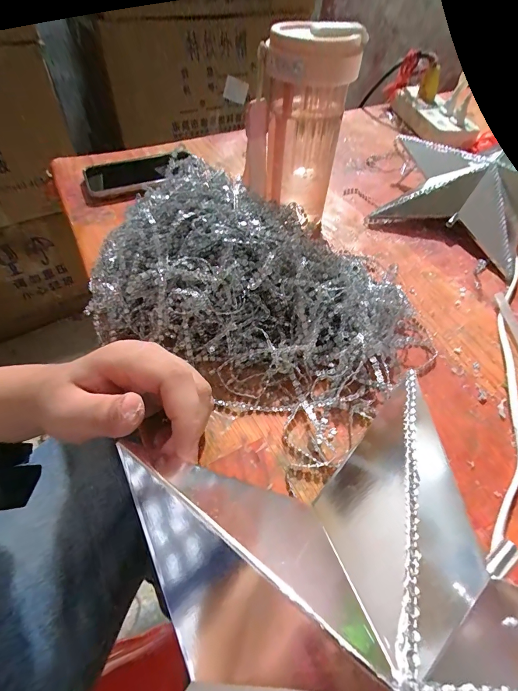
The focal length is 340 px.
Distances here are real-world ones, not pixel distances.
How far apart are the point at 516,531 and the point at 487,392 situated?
9.8cm

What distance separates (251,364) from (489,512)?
7.20 inches

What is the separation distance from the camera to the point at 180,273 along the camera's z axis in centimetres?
25.6

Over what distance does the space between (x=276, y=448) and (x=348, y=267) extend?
157 mm

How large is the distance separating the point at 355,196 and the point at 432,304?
210 millimetres

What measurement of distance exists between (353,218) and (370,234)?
38 mm

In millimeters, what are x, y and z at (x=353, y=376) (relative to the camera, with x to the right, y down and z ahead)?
(70, 23, 252)

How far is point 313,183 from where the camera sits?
369 mm

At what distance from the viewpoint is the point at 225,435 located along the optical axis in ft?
0.779

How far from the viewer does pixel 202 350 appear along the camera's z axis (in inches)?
10.68

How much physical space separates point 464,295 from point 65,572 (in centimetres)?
46.3

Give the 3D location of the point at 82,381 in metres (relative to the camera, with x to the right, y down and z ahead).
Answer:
(-0.098, 0.020, 0.187)

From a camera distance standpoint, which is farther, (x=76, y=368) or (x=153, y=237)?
(x=153, y=237)

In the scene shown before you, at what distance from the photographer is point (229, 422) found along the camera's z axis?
9.59 inches

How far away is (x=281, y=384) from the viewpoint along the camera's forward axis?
260 mm

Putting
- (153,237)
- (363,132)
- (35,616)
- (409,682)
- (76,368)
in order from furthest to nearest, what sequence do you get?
1. (363,132)
2. (35,616)
3. (153,237)
4. (76,368)
5. (409,682)

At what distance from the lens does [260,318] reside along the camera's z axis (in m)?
0.281

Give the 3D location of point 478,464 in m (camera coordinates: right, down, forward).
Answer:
(0.146, 0.079, 0.224)

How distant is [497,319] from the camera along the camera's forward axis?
0.311 metres

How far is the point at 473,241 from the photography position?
382 mm

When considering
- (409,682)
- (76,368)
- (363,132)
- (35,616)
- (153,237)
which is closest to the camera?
(409,682)

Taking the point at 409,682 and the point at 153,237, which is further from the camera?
the point at 153,237

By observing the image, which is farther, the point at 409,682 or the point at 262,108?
the point at 262,108
